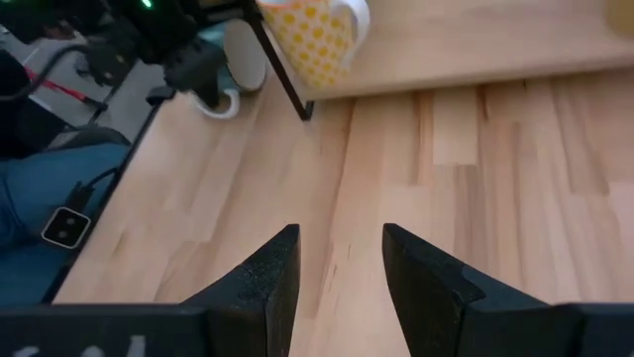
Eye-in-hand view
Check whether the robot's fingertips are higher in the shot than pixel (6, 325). Yes
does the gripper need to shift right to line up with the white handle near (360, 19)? Yes
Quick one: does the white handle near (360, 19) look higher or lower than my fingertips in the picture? Higher
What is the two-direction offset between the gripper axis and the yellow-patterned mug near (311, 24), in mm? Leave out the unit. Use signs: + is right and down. (-14, -85)
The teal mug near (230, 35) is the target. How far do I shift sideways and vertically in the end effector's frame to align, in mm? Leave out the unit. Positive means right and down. (-121, -85)
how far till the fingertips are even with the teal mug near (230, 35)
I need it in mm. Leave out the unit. 360
